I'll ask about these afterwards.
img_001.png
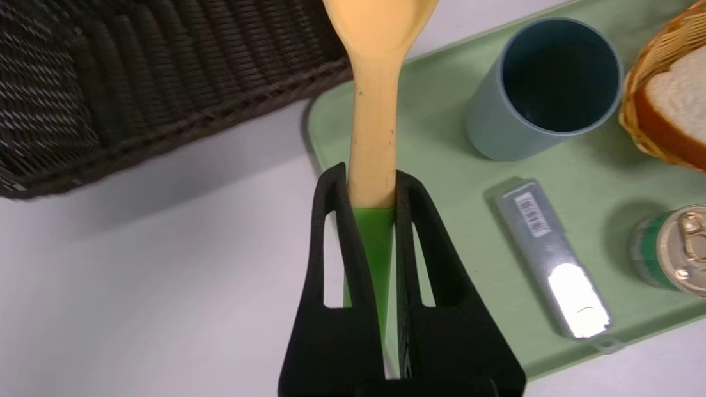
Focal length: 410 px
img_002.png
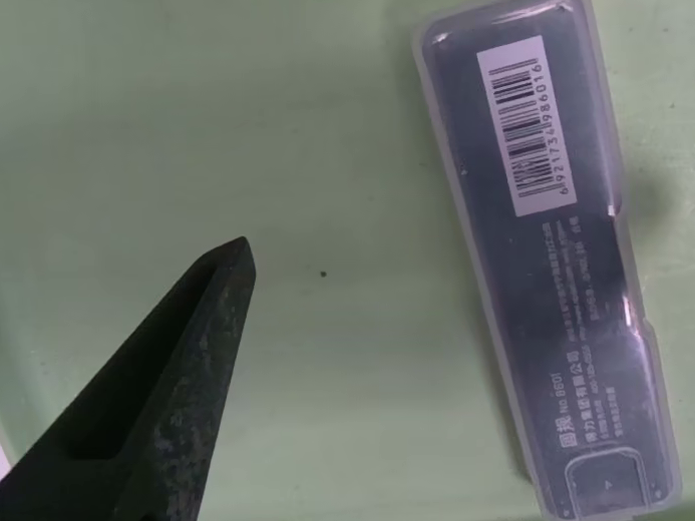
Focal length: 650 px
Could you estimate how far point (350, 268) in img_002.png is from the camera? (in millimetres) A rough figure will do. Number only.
158

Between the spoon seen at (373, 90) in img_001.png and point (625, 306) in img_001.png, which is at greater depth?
point (625, 306) in img_001.png

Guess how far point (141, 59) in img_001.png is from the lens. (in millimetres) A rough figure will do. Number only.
351

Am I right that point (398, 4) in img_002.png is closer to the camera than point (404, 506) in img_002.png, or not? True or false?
True.

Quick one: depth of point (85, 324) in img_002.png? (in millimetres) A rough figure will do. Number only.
175

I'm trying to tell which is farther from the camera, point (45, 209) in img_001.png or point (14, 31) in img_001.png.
point (45, 209) in img_001.png

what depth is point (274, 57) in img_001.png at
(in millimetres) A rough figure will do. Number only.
350

